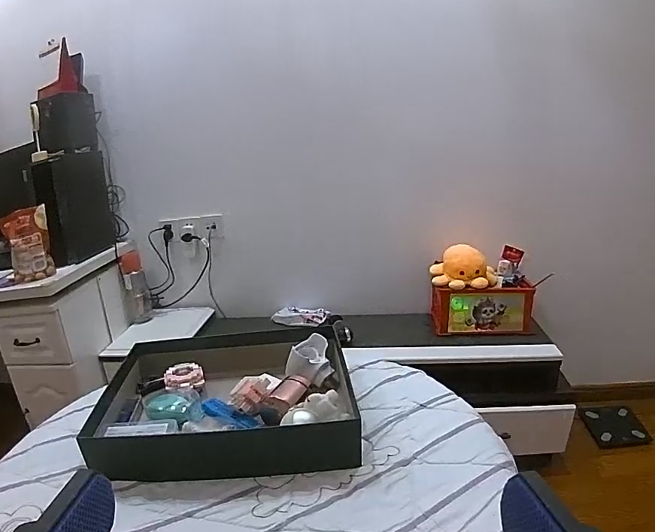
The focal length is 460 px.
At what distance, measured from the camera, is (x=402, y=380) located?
56.3cm

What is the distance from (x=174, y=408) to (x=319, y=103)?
49.74 inches

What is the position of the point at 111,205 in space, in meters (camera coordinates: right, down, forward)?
(-0.819, -0.257, 1.645)

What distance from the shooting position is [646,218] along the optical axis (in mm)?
1494

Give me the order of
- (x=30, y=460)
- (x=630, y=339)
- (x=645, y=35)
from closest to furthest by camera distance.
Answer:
(x=30, y=460) < (x=645, y=35) < (x=630, y=339)

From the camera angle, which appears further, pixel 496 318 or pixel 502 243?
pixel 502 243

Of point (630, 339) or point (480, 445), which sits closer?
point (480, 445)

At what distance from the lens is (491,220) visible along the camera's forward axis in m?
1.565

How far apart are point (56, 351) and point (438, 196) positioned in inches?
52.52

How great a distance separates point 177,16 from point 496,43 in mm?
1113

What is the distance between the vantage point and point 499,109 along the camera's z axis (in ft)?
4.810

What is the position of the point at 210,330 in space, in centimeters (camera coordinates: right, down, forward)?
(-40.6, 21.9, 157.3)

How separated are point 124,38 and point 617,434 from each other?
2349mm

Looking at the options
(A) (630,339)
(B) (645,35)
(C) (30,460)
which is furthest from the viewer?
(A) (630,339)

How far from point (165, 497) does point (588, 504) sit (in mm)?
1301

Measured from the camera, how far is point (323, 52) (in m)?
1.465

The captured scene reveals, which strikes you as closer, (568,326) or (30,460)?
(30,460)

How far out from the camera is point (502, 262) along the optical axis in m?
1.562

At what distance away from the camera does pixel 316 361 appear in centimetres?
56.1

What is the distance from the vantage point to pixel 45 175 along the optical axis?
1277 mm

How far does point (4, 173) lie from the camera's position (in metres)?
1.468

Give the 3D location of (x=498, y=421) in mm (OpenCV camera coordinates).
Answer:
(524, 455, 1283)

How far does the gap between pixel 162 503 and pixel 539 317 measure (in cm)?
158.7
